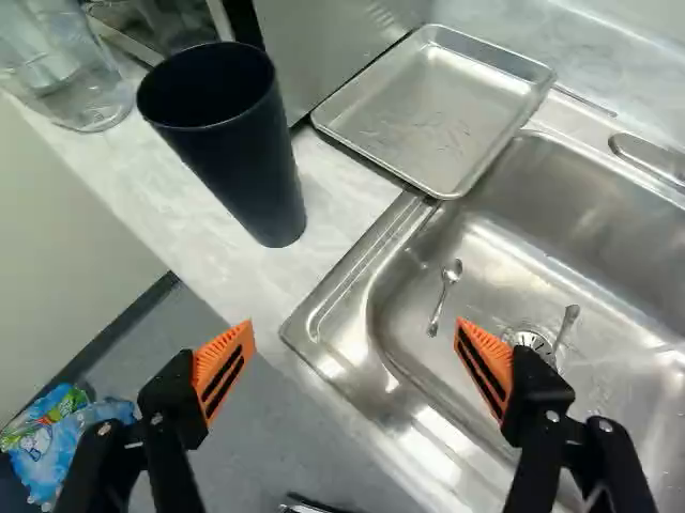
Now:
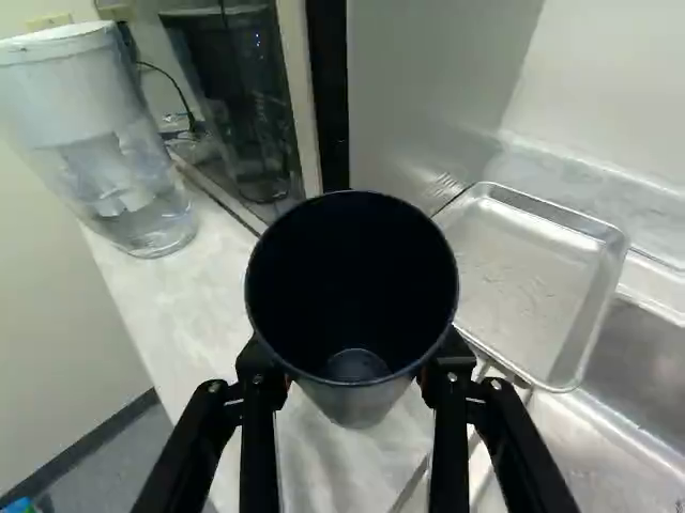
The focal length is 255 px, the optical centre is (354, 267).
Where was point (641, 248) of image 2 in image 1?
[569, 88]
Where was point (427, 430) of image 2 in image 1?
[349, 235]
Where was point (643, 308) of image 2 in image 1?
[549, 140]
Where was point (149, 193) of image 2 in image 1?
[72, 57]
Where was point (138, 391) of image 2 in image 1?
[138, 291]
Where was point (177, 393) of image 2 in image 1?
[150, 231]
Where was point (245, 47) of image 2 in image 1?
out of view
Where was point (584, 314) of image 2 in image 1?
[493, 145]
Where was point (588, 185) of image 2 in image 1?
[528, 20]
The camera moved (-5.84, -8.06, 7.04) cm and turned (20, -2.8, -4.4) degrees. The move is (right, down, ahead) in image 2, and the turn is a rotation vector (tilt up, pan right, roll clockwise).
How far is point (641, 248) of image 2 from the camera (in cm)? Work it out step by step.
Match in image 1: (569, 88)
Lens distortion: too large to triangulate
Depth by eye ≈ 38.7 cm
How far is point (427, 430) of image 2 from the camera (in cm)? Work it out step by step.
Match in image 1: (349, 235)
Lens distortion: small
With the camera's turn undone = (349, 235) rotated by (-20, 2.8, 4.4) degrees = (361, 325)
Disparity in y = 325 − 430 = -105 px
Pixels from centre = 325 − 267 = 58 px
Depth = (focal length × move down − pixels from centre × move ahead) ÷ disparity = (255 × (-8.06) − 58 × 7.04) ÷ (-105) = (-2055.3 − 408.32) ÷ (-105) = -2463.62 ÷ (-105) = 23.5 cm
